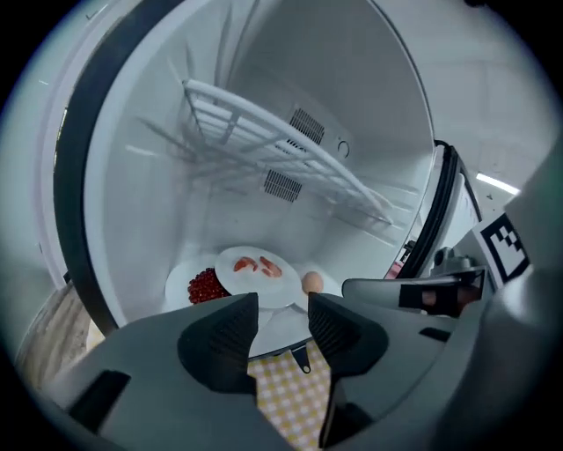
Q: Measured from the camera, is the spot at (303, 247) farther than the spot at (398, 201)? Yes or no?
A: Yes
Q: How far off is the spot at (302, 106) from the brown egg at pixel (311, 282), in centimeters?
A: Just about 36.0 centimetres.
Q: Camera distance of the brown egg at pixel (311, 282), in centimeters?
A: I'd estimate 24.1 centimetres.
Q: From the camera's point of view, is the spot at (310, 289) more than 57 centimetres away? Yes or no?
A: No
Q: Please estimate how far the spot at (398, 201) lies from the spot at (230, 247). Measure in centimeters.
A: Just about 36.5 centimetres.
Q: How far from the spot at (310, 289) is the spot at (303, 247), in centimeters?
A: roughly 15.0 centimetres
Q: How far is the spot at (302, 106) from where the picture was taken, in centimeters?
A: 22.1 centimetres, roughly.
